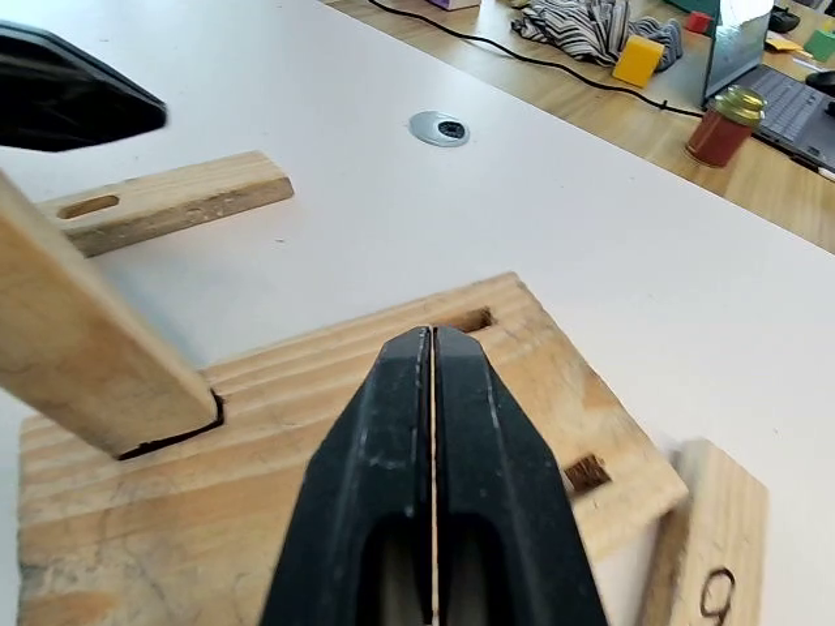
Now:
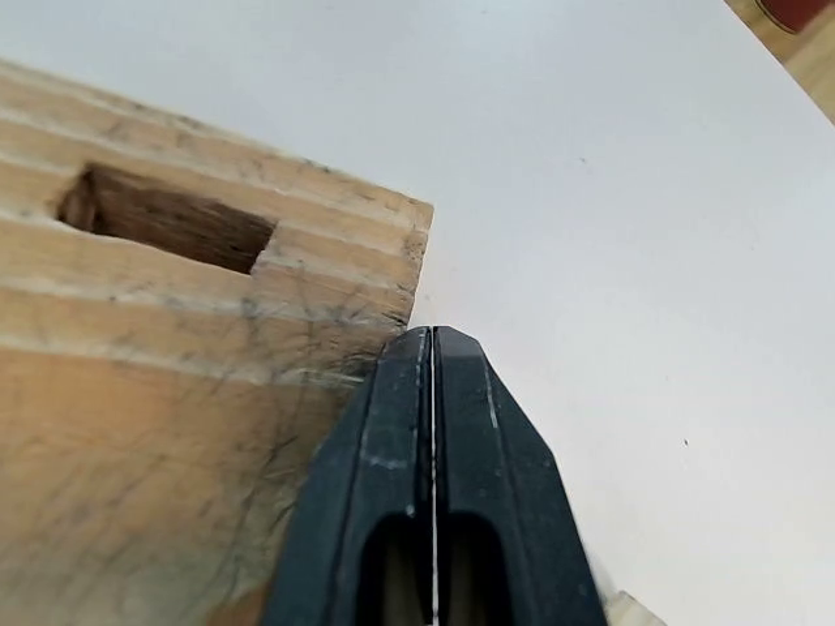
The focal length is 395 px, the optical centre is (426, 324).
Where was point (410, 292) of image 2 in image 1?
[606, 387]
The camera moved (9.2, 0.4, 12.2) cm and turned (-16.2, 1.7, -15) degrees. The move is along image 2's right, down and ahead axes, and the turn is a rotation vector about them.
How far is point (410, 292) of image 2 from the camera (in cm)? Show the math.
Match in image 1: (606, 387)
Lens distortion: small
Corrected for the turn = (606, 387) rotated by (16.2, -1.7, 15) degrees = (581, 317)
Disparity in x = 581 - 410 = 171 px
Pixels from centre = 581 - 426 = 155 px
Depth = (focal length * move right - pixels from centre * move ahead) / disparity = (395 * 9.2 - 155 * 12.2) / 171 = (3634 - 1891) / 171 = 1743 / 171 = 10.2 cm
